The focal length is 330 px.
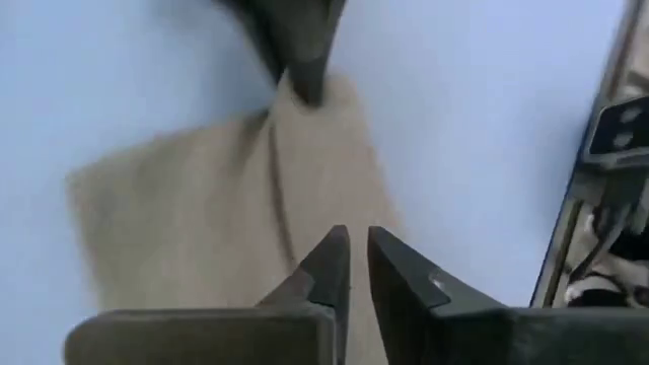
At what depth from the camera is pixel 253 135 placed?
0.203 m

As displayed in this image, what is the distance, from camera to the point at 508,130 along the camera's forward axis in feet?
0.790

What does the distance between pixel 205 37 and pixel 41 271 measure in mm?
162

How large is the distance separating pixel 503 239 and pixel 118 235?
24.0cm

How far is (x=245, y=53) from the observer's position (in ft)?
0.695

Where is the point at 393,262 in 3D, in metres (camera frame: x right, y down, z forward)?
(0.016, 0.018, 0.078)

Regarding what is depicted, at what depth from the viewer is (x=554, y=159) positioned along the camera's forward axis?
0.797 feet

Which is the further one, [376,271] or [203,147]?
[203,147]

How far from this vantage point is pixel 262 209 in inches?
7.64

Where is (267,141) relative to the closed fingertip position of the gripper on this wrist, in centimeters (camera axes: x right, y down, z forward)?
(-4.7, -4.6, 9.1)

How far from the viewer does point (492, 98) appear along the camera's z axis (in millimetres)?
243

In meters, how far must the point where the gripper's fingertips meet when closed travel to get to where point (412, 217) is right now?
0.114

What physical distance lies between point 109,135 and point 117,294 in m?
0.090

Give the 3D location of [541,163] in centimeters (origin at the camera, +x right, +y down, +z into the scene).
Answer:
(15.8, -1.6, 24.0)

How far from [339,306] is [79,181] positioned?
0.184 metres

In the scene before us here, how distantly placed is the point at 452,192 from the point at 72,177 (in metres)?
0.232

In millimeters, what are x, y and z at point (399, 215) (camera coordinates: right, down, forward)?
(46, 19, 212)

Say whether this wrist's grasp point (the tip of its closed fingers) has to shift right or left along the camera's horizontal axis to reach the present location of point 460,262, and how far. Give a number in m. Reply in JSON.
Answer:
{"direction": "right", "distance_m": 0.078}

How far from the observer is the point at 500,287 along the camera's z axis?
21.5 cm

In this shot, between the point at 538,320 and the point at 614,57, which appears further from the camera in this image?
the point at 614,57

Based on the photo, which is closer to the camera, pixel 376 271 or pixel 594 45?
pixel 376 271

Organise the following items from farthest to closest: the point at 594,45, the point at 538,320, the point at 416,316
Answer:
the point at 594,45
the point at 416,316
the point at 538,320

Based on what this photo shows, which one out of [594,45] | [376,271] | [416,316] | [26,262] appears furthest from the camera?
[594,45]

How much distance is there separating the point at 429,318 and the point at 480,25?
265 mm

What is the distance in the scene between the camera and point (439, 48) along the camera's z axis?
9.55 inches

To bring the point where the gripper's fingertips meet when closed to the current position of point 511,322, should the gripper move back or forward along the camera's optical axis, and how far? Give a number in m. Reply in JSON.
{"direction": "back", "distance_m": 0.074}

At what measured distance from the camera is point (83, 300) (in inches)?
6.76
